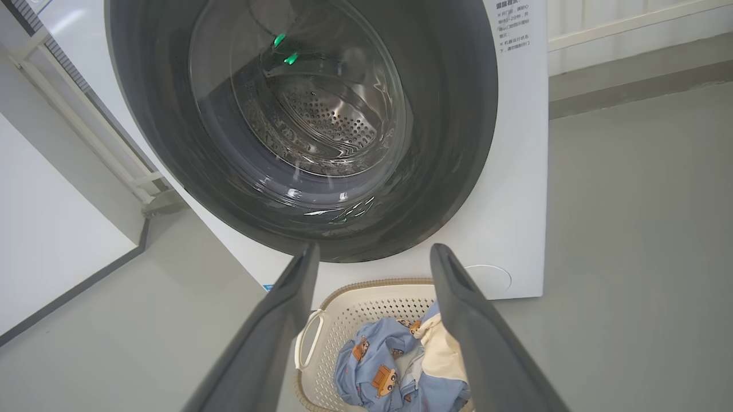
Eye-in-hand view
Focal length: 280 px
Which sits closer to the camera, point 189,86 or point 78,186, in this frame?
Point 189,86

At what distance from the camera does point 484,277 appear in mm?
494 mm

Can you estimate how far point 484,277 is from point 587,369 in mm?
194 mm

